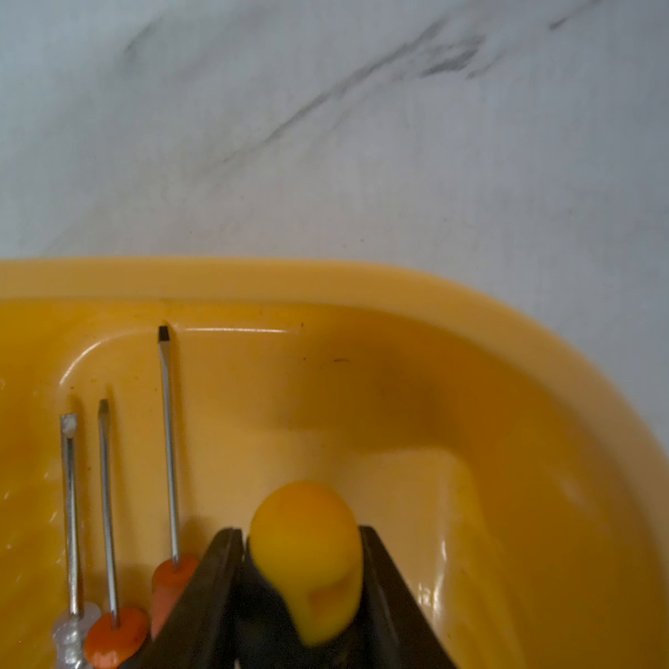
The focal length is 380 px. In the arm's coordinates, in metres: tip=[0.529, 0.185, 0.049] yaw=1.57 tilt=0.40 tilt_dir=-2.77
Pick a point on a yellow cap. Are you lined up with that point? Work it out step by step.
Yellow cap: at (305, 544)
Spot straight below the gripper: (300, 548)
Error right in the image ≈ 0.004 m
Error up in the image ≈ 0.016 m
Image right, in the arm's axes = (cos(yaw), sin(yaw)) = (cos(1.57), sin(1.57)) = (0.001, 1.000)
Image up, in the arm's axes = (-sin(yaw), cos(yaw)) = (-1.000, 0.001)
Move = error right · image right + error up · image up = 0.004 · (0.001, 1.000) + 0.016 · (-1.000, 0.001) = (-0.016, 0.004) m
Target = tip + move = (0.529, 0.185) + (-0.016, 0.004) = (0.513, 0.189) m
Distance to move = √((-0.016)² + 0.004²) = 0.016 m
Lined up (within 0.02 m)? 0.016 < 0.02, so yes
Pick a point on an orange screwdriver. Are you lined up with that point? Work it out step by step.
Orange screwdriver: at (115, 639)
Spot straight below the gripper: (300, 548)
Error right in the image ≈ -0.064 m
Error up in the image ≈ -0.047 m
Image right, in the arm's axes = (cos(yaw), sin(yaw)) = (cos(1.57), sin(1.57)) = (0.001, 1.000)
Image up, in the arm's axes = (-sin(yaw), cos(yaw)) = (-1.000, 0.001)
Move = error right · image right + error up · image up = -0.064 · (0.001, 1.000) + (-0.047) · (-1.000, 0.001) = (0.047, -0.064) m
Target = tip + move = (0.529, 0.185) + (0.047, -0.064) = (0.576, 0.121) m
Distance to move = √(0.047² + (-0.064)²) = 0.079 m
Lined up (within 0.02 m)? 0.079 ≥ 0.02, so no
